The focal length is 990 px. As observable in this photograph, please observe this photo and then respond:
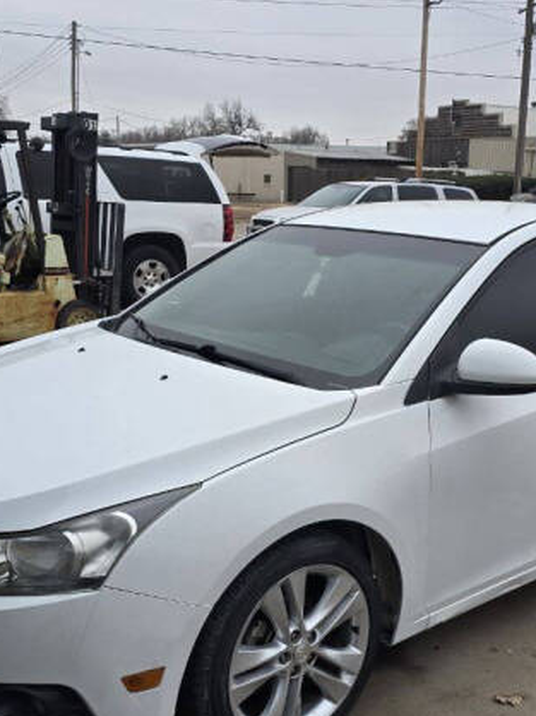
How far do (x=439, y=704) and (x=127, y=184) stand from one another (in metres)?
9.42

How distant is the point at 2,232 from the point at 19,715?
771cm

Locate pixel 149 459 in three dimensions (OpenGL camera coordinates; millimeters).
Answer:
(-315, -273, -2651)

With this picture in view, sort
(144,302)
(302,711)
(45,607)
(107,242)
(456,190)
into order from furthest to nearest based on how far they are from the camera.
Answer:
(456,190), (107,242), (144,302), (302,711), (45,607)

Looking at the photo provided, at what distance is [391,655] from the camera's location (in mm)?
3547

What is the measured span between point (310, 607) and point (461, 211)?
1.90 metres

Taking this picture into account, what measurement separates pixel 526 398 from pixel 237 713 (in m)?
1.48

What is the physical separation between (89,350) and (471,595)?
164cm

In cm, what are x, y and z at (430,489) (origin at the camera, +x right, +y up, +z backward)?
(52, -42, -312)

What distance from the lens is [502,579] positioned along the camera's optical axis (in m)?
3.46

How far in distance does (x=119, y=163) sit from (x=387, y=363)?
919cm

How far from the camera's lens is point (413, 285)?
353 centimetres

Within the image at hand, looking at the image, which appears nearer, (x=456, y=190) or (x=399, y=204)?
(x=399, y=204)

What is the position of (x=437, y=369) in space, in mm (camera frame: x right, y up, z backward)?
(552, -37, -3212)

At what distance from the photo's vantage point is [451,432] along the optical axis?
3174 mm

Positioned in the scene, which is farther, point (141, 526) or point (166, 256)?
point (166, 256)

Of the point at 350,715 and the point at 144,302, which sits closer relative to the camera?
the point at 350,715

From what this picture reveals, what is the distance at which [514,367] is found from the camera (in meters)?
3.05

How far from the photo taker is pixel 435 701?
3.23 m

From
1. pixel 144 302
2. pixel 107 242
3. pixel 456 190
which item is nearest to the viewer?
pixel 144 302

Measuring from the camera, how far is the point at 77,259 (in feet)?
32.7

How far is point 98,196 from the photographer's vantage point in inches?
456

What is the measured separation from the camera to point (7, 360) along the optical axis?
12.3 feet
